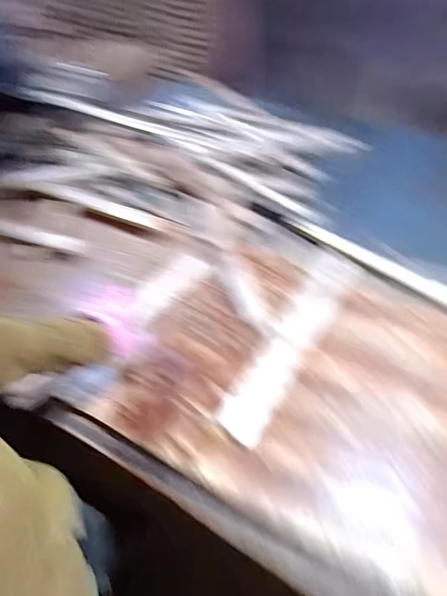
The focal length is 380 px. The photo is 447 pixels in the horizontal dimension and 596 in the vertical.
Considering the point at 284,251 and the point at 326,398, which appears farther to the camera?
the point at 284,251

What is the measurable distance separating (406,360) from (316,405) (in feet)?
0.64

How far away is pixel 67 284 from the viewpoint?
83.4 centimetres

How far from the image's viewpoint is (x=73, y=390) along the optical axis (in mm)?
659

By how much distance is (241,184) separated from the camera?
1058 millimetres

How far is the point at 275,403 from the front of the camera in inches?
24.67

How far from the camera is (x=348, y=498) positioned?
524 millimetres

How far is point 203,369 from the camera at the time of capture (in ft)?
2.23

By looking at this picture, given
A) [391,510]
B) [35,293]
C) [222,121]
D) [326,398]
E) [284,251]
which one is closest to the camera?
[391,510]

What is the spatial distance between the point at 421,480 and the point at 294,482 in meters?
0.19

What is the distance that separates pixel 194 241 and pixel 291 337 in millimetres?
347

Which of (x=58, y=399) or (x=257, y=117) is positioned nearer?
(x=58, y=399)

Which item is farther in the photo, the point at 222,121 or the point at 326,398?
the point at 222,121

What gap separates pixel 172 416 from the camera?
617 millimetres

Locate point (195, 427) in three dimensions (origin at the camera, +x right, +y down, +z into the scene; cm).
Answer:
(-4.5, 20.4, 60.4)

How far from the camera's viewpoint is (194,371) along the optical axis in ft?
2.23

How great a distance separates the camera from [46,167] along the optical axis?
1.20m

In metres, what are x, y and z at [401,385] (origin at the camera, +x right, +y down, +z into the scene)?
(0.303, 0.149, 0.654)

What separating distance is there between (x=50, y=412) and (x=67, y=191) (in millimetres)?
620

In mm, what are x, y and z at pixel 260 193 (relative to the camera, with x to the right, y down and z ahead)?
(102, -283, 1044)

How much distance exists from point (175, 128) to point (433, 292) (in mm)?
910

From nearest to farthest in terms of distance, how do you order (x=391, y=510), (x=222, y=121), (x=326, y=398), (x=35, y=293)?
(x=391, y=510) < (x=326, y=398) < (x=35, y=293) < (x=222, y=121)

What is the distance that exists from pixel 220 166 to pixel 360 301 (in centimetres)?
54.1
